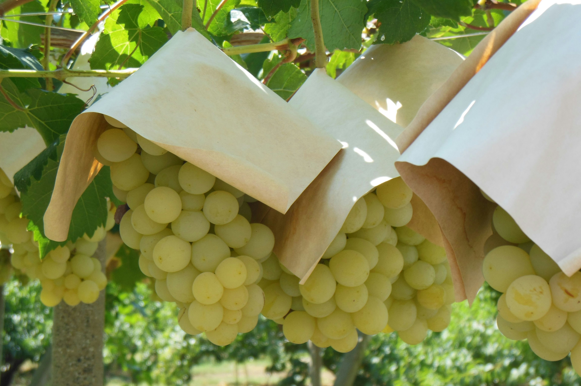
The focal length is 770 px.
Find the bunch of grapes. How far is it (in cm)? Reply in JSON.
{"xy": [188, 234], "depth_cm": 53.5}
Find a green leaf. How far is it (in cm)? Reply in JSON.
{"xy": [127, 39], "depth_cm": 80.2}
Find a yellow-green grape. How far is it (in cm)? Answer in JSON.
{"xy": [505, 266], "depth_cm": 47.1}
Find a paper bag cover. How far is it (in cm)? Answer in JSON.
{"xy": [200, 128], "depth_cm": 48.1}
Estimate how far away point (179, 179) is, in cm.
52.7
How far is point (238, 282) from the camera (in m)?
0.522
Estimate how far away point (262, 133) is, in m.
0.508
